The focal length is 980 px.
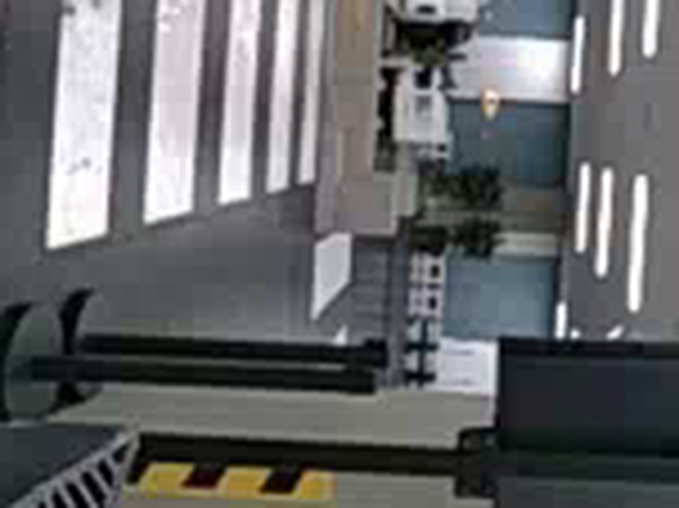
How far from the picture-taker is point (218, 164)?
407.7 centimetres

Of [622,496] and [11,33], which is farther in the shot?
[11,33]

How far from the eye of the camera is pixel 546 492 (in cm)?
169.1

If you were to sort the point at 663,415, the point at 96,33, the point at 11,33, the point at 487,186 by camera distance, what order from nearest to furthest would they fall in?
the point at 663,415 → the point at 11,33 → the point at 96,33 → the point at 487,186

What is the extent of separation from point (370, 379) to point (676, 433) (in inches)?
36.31

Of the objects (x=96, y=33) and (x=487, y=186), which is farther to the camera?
(x=487, y=186)

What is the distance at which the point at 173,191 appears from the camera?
3.563 metres

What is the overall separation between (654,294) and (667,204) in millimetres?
738

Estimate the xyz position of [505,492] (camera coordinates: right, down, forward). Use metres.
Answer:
(0.289, 0.404, 1.690)

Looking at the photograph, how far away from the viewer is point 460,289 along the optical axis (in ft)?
37.788

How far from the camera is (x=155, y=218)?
3382 millimetres

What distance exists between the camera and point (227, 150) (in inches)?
165.81

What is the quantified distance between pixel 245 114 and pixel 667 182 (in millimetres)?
3927

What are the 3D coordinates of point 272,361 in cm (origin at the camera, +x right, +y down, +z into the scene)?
(-16.7, 28.6, 276.8)

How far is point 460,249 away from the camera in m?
11.296

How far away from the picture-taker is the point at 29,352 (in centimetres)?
250.3

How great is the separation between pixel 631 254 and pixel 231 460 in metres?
7.156

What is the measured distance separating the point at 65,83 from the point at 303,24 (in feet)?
10.209

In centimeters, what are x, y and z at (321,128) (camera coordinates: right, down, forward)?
(-9.7, -83.6, 646.3)

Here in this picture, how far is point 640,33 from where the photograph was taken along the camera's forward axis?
8222mm

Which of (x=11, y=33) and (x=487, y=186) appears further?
(x=487, y=186)

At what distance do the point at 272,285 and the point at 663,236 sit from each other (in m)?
3.296

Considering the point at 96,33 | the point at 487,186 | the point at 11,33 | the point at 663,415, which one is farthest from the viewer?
the point at 487,186
